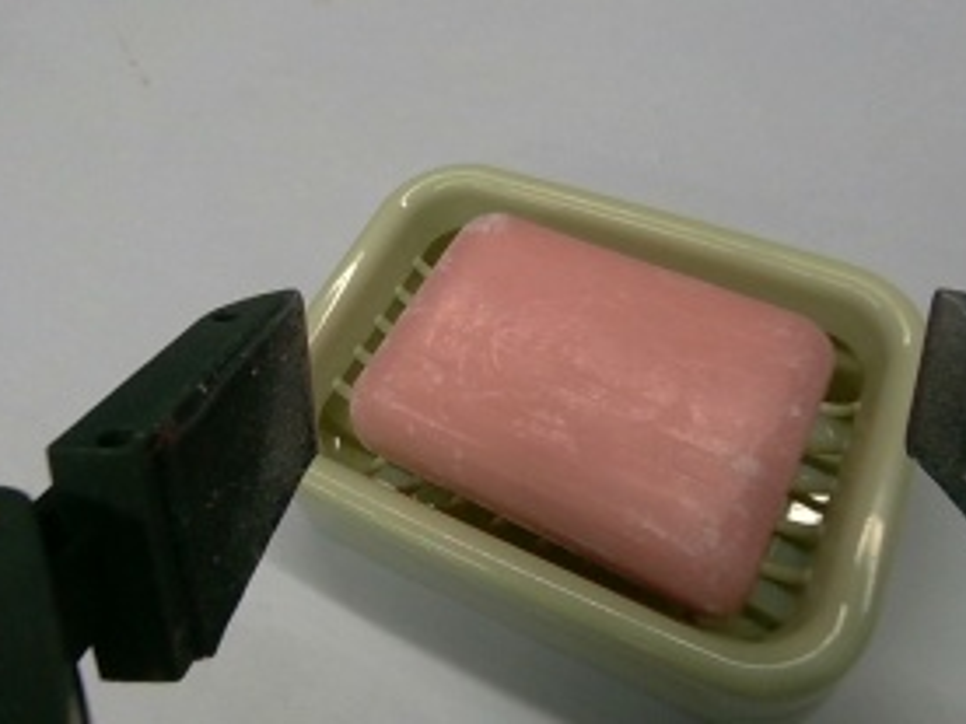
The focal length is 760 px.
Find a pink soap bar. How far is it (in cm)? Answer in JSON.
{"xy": [593, 389], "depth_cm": 13.1}
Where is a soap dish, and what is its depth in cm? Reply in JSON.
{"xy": [747, 666], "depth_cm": 11.6}
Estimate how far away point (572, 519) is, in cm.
12.6
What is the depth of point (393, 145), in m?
0.235
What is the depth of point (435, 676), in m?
0.150
